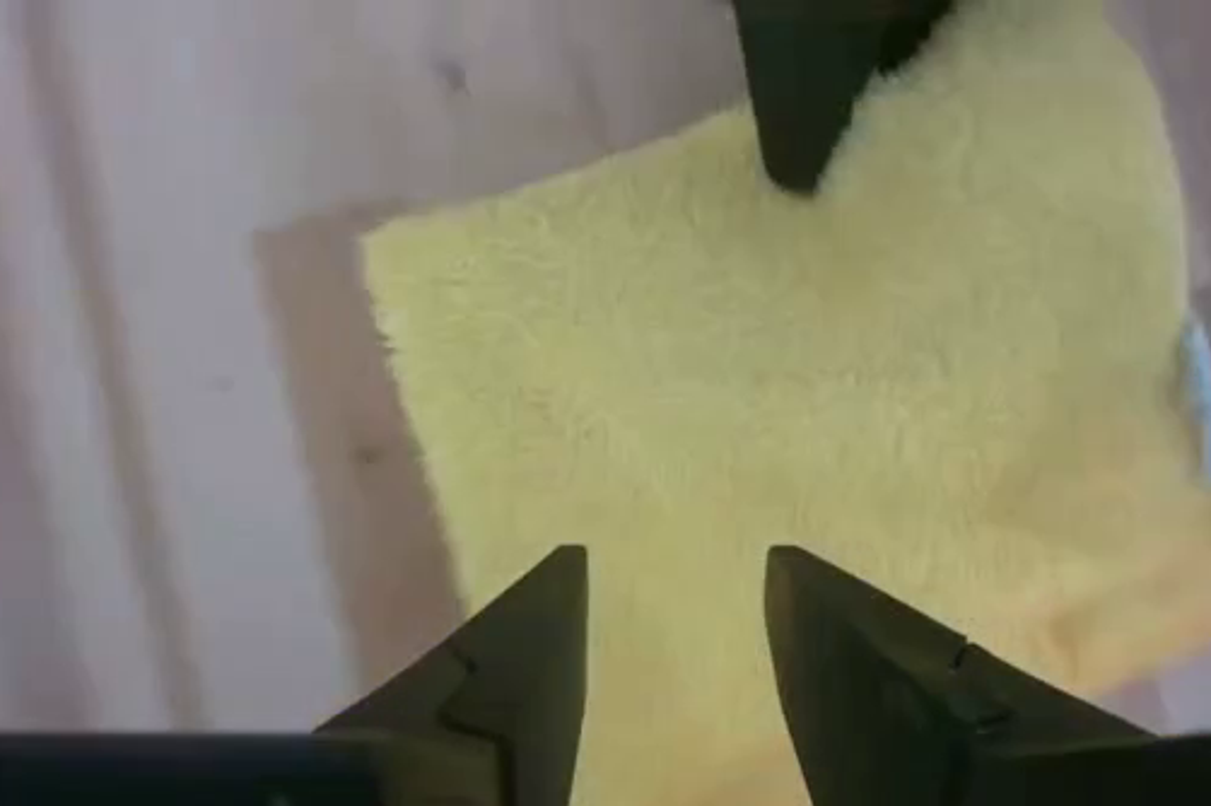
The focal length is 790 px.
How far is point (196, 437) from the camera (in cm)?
16.9
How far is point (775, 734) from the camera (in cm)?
16.6
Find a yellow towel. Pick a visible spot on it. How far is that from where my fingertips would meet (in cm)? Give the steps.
Where the fingertips would meet: pixel (681, 573), depth: about 10.9 cm
Yellow towel: pixel (727, 370), depth: about 16.7 cm
Ahead = object depth - fingertip depth = 16.7 - 10.9 = 5.8 cm
Right of the fingertips: about 1.5 cm
Down from the fingertips: about -3.3 cm
Distance = sqrt(ahead^2 + right^2 + down^2) = sqrt(5.8^2 + 1.5^2 + (-3.3)^2) = 6.8 cm
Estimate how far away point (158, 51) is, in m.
0.172
